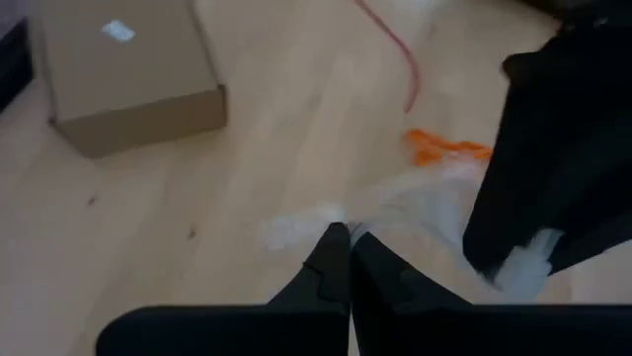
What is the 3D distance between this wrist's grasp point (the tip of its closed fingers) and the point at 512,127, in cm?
7.6

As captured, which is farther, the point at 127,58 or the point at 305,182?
the point at 305,182

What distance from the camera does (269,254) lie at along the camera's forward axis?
0.23m

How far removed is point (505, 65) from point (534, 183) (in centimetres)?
5.1

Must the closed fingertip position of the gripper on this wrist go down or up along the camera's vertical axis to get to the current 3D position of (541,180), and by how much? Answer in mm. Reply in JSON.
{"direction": "up", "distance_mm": 19}

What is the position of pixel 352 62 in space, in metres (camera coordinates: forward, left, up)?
(0.312, -0.033, 0.115)

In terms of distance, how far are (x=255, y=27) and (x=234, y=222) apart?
19.0 cm

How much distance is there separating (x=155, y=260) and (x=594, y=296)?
1.170 ft

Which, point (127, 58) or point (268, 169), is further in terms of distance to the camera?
point (268, 169)

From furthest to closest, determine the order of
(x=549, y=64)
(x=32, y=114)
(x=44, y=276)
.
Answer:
(x=32, y=114) → (x=44, y=276) → (x=549, y=64)

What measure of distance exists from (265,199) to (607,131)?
19.9 cm

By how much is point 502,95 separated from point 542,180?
0.917 feet

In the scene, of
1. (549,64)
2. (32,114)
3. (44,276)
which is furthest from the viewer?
(32,114)

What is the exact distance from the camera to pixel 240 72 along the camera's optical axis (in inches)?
11.12

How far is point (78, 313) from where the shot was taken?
0.19m

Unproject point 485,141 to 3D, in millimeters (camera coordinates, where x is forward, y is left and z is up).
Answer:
(311, -164, 38)

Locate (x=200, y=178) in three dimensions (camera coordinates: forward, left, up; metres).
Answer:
(0.240, 0.088, 0.002)

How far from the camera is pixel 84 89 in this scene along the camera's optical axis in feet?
0.63

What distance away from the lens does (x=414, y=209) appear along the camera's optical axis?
26.6 centimetres

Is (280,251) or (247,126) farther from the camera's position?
(247,126)

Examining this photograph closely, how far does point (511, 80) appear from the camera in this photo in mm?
124

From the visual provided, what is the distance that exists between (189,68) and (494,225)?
202mm

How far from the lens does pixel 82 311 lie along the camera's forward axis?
19.3 cm

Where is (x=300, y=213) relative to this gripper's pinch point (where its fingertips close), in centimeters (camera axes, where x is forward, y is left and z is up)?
(13.6, 2.3, -0.6)

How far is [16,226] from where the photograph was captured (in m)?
0.20

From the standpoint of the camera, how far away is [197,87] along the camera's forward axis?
0.688 feet

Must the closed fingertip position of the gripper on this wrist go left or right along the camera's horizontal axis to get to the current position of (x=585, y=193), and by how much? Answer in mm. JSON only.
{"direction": "right", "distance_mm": 72}
